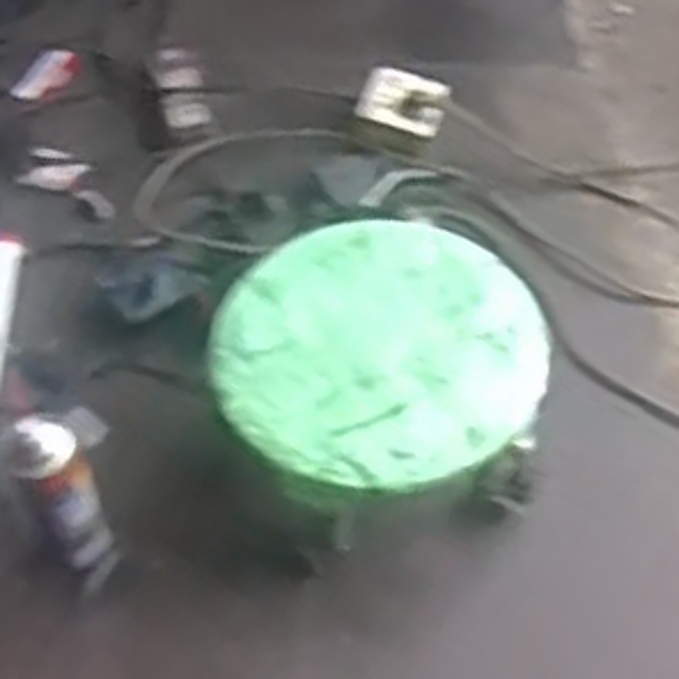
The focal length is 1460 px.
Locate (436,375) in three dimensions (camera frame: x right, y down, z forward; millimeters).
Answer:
(89, 32, 1371)

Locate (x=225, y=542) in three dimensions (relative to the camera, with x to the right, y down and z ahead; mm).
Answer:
(-129, 229, 1660)

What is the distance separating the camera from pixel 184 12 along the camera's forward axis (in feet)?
6.213

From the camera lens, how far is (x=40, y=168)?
1.713 m

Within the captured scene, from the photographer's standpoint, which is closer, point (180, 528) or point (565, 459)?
point (565, 459)

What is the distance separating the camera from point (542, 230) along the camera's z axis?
5.392 feet

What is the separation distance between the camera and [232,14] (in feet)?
6.155

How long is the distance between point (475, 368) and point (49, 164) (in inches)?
24.98

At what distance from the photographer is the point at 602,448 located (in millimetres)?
1494

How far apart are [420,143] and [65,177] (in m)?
0.424

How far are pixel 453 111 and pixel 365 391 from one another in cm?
49.7

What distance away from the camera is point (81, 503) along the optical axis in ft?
4.502

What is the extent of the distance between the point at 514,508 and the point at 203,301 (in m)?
0.430

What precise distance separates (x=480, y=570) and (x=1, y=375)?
53.9cm

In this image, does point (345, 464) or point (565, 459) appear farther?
point (565, 459)

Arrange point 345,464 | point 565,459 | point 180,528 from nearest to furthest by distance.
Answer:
point 345,464
point 565,459
point 180,528

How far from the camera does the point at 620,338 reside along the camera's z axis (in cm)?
156.4

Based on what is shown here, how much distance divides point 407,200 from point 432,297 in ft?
0.929

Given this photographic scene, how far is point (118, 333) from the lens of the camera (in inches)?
64.44

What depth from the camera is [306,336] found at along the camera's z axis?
1.412 metres

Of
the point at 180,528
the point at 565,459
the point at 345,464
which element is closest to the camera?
the point at 345,464

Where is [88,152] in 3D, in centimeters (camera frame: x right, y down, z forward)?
(-30.0, -22.4, 172.3)
